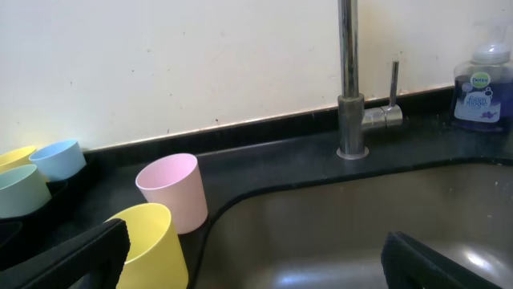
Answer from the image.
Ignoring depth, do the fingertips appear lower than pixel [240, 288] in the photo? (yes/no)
no
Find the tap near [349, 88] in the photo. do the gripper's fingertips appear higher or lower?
lower
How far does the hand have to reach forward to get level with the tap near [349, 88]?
0.297 m
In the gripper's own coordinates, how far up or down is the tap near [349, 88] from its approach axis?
down: 0.026 m
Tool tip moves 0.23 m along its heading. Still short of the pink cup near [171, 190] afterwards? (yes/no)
no
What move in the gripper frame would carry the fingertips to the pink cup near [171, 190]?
left: 0.098 m, then down: 0.107 m, then forward: 0.166 m
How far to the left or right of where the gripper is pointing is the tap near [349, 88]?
right: 0.127 m
